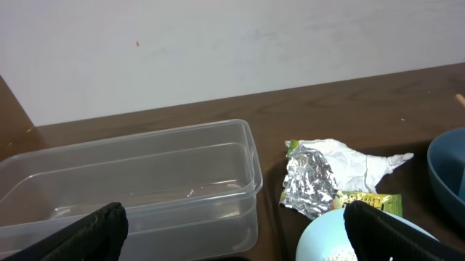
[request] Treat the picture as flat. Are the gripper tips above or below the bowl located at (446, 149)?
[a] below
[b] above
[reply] a
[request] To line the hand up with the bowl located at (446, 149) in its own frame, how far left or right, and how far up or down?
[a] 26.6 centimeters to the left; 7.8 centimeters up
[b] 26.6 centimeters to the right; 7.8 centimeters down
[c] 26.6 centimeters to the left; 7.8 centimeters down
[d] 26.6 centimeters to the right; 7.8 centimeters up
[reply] b
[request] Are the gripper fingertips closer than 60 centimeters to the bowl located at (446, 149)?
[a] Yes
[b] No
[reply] a
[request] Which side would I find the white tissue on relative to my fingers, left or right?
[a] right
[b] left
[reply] a
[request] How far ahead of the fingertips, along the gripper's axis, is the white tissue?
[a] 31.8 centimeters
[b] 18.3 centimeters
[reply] b
